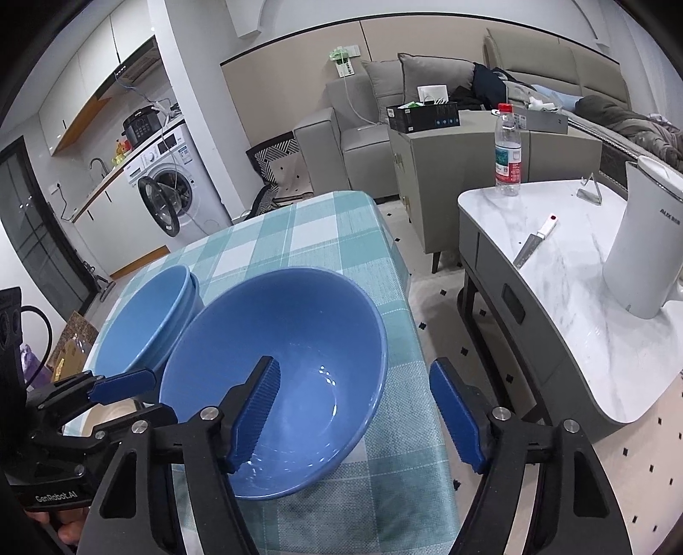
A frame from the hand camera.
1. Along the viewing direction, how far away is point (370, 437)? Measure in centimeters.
Maybe 17.9 cm.
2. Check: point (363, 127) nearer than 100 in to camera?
yep
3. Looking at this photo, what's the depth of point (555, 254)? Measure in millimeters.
Roughly 360 mm from the viewpoint.
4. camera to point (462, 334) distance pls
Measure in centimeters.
About 71.1 cm from the camera.
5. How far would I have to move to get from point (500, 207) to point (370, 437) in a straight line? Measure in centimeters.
That's roughly 53.6 cm.
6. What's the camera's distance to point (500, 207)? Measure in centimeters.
I'd estimate 48.9 cm.
